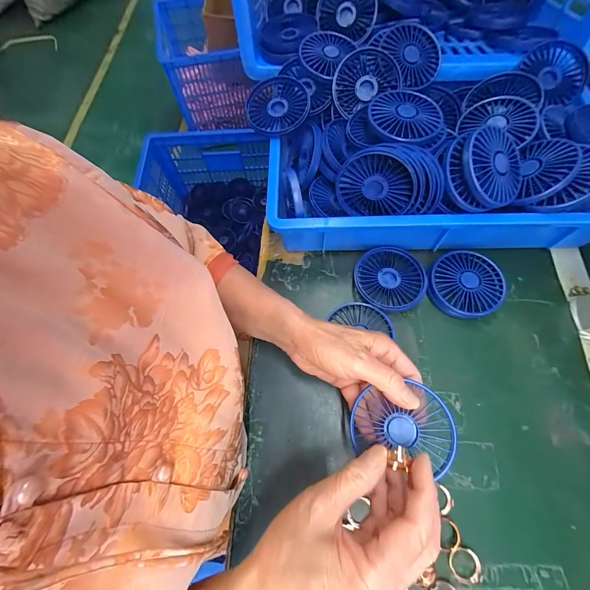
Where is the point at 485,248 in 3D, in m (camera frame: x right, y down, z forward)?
(0.258, -0.063, 0.388)

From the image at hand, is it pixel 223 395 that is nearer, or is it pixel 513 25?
pixel 223 395

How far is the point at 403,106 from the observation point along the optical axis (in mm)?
336

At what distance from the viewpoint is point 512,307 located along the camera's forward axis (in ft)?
1.195

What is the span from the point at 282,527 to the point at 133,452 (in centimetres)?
11.3

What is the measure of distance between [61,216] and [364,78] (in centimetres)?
39.2

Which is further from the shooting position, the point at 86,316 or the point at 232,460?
the point at 232,460

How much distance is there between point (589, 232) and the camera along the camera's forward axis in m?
0.342

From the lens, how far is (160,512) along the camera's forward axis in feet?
0.638

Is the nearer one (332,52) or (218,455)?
(218,455)

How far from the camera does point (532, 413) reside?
0.319 m

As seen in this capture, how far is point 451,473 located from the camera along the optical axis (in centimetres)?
30.3

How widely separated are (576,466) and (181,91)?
5.063ft

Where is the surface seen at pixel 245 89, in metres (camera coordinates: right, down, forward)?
(-0.205, -0.850, 1.188)

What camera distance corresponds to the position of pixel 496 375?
0.339 metres

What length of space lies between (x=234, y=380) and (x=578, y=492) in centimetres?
36.5

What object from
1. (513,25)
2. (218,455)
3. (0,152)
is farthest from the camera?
(513,25)

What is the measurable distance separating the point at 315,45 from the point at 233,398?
0.463 metres

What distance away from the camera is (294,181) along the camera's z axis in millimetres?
344

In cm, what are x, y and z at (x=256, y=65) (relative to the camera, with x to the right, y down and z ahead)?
(-5.6, -33.3, 41.7)

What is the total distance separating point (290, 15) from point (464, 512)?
69.1 centimetres

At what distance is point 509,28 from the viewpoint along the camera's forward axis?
0.430m

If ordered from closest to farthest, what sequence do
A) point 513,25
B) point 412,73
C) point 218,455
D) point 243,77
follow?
point 218,455, point 412,73, point 513,25, point 243,77
